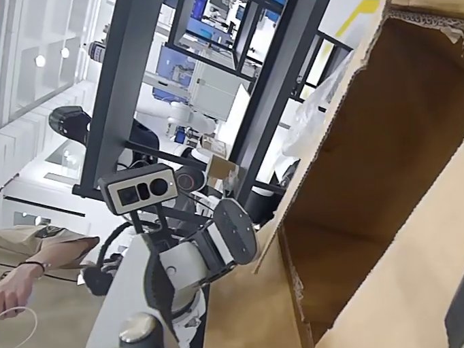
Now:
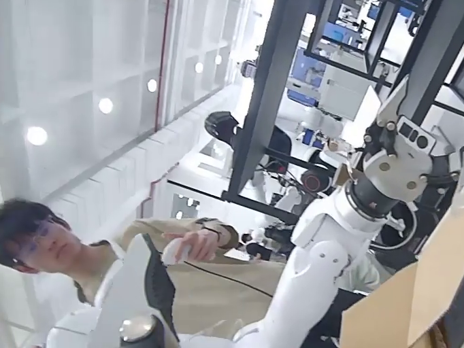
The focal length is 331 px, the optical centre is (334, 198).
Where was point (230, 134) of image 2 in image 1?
[83, 132]
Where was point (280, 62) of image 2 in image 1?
[133, 51]
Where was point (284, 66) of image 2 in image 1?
[138, 56]
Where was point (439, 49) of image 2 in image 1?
[292, 48]
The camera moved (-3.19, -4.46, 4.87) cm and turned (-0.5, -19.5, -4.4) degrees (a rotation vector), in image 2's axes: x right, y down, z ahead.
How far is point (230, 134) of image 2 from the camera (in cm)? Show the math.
In image 1: (83, 132)
Lens distortion: too large to triangulate
Depth by eye ≈ 173.4 cm
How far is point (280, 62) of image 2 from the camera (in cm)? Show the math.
In image 1: (133, 51)
Lens distortion: too large to triangulate
Depth by eye ≈ 76.4 cm
